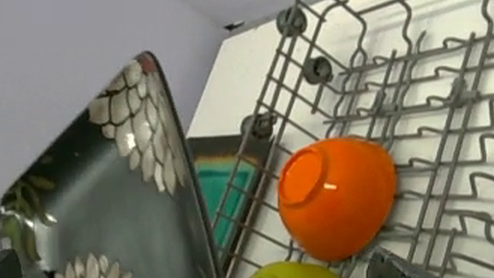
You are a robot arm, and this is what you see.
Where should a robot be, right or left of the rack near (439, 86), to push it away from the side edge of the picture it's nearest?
right

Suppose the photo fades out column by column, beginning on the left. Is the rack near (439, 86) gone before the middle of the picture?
no

